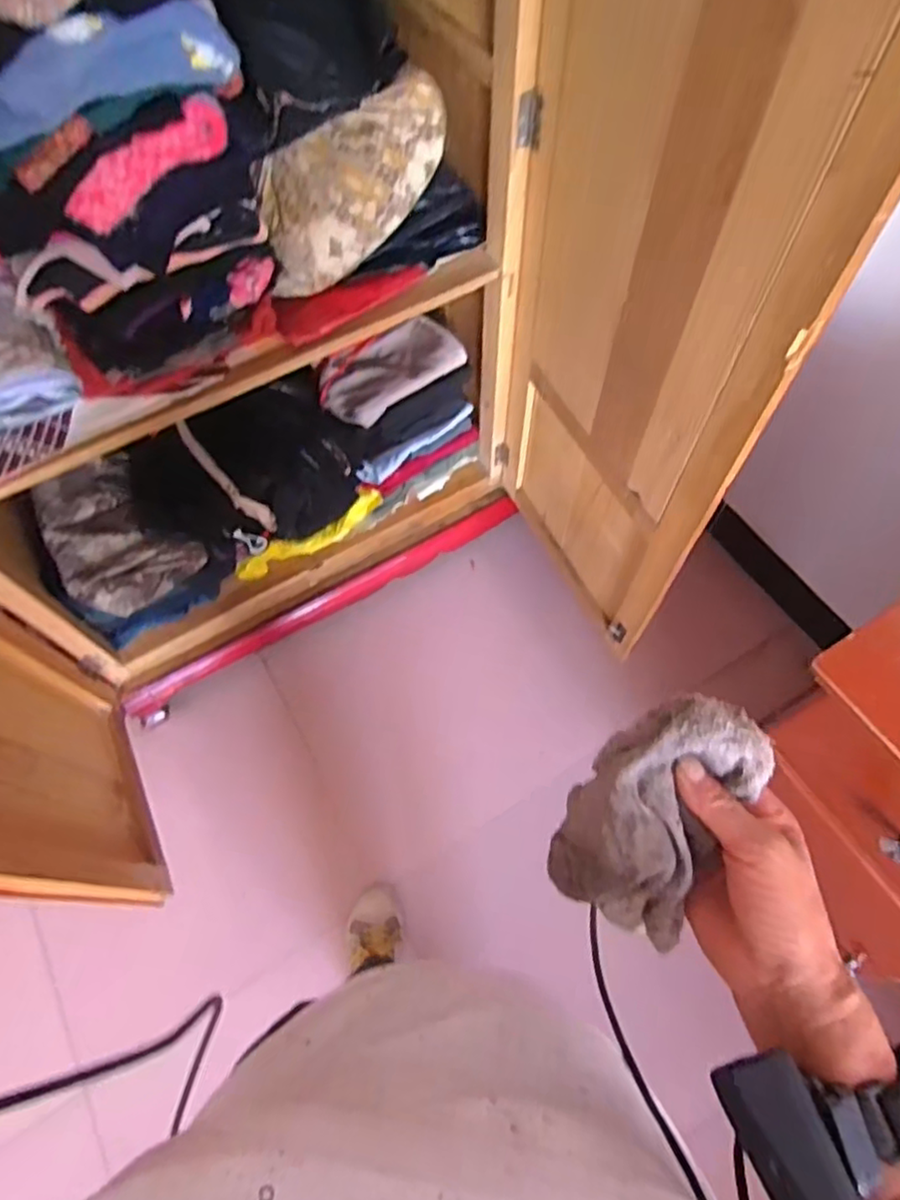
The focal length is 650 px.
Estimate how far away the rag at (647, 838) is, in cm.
36.5
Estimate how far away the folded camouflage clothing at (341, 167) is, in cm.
89.2
